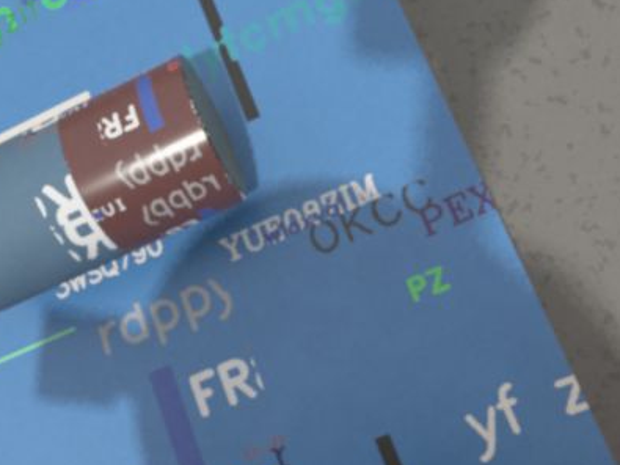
Prompt: From the camera, how far is the book seen at x=242, y=338 (inches)?
Response: 6.9 in, roughly.

Prompt: Is the battery seen at x=83, y=187 more distant from the camera than 10 in? (Y/N)
Response: N

Prompt: Which one is deeper in the image, point x=600, y=126 or point x=104, y=211?
Response: That's point x=600, y=126.

Prompt: Give the depth of point x=405, y=351 relative to the camera. (Unit: inches)
Response: I'd say 6.7 in.

